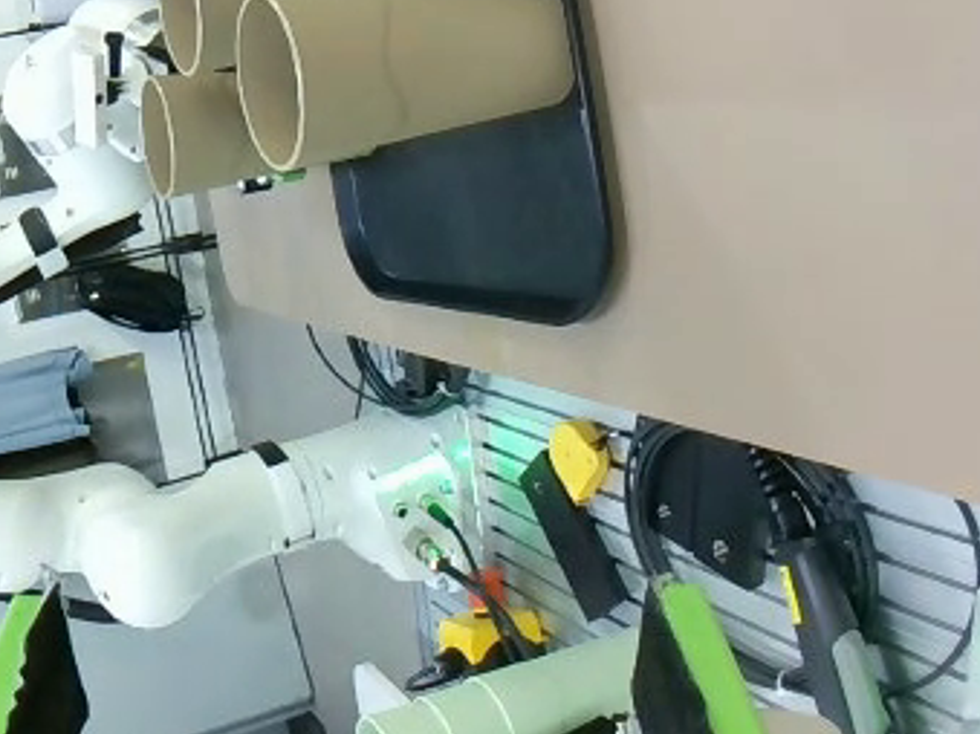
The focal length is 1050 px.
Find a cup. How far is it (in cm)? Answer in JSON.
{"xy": [351, 70], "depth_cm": 45.7}
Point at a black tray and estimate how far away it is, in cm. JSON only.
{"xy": [487, 221], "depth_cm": 64.4}
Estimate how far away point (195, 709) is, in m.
4.582
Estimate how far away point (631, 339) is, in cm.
53.3
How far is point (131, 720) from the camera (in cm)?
448.6
